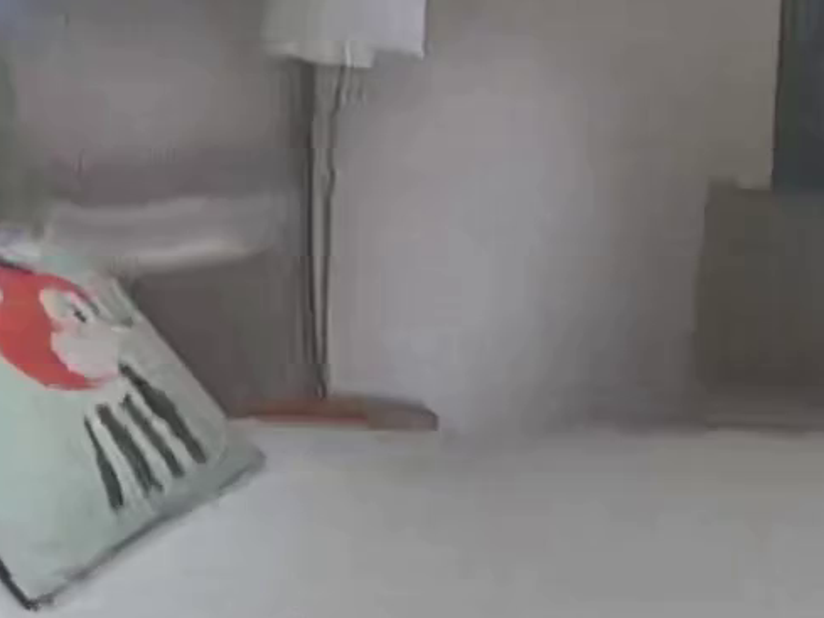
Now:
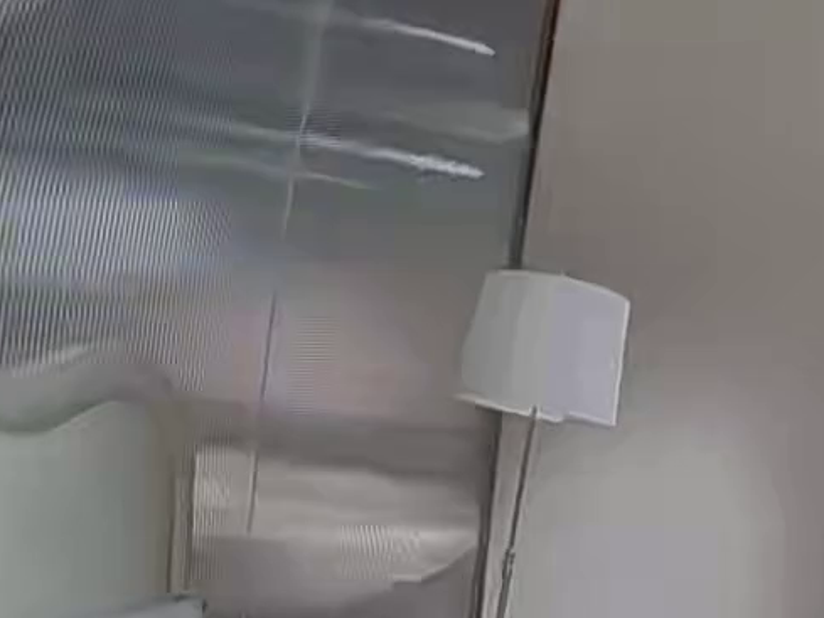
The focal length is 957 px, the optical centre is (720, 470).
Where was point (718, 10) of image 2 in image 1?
out of view
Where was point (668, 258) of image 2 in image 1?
out of view
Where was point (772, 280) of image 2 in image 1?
out of view
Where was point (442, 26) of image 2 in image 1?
out of view
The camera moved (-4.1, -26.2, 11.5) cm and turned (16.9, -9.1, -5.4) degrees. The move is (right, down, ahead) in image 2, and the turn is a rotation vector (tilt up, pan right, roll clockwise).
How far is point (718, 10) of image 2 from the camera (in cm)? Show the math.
Same point in image 1: out of view, so can't triangulate
Depth: about 275.4 cm
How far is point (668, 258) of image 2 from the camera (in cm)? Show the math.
Same point in image 1: out of view, so can't triangulate
Depth: about 275.3 cm
